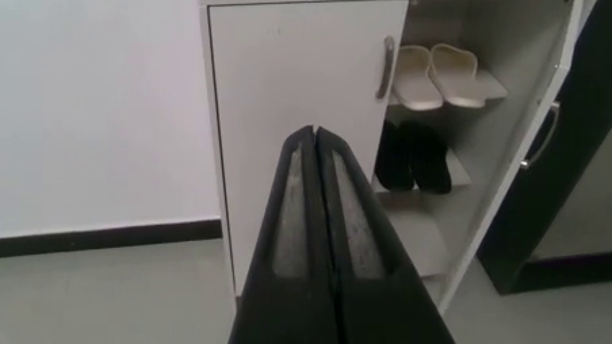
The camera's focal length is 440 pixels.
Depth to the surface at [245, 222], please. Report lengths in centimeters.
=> about 77.5 cm
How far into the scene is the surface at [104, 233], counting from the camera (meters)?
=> about 1.140 m
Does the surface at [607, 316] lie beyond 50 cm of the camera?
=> yes
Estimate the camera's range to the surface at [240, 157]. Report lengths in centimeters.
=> about 66.7 cm
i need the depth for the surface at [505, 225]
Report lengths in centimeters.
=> about 109.3 cm
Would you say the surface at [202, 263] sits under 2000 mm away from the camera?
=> yes
